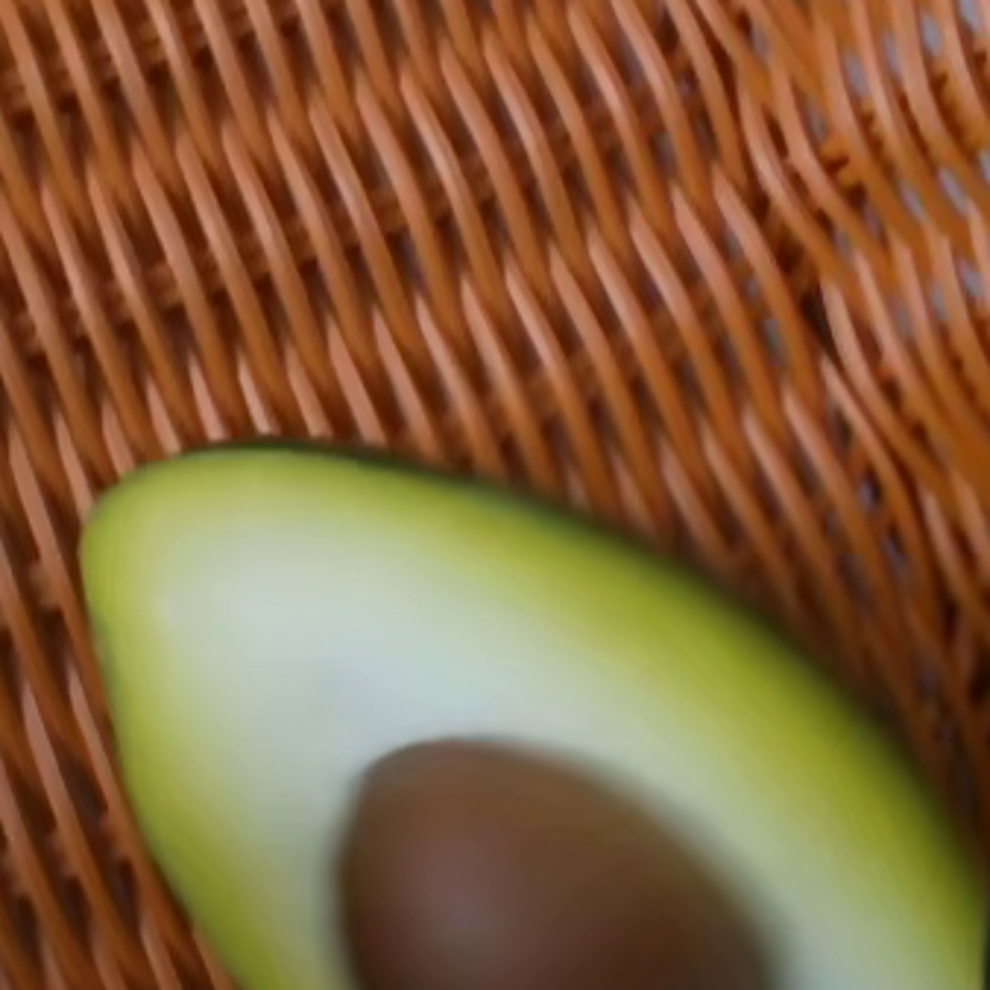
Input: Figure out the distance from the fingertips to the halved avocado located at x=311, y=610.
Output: 2.7 cm
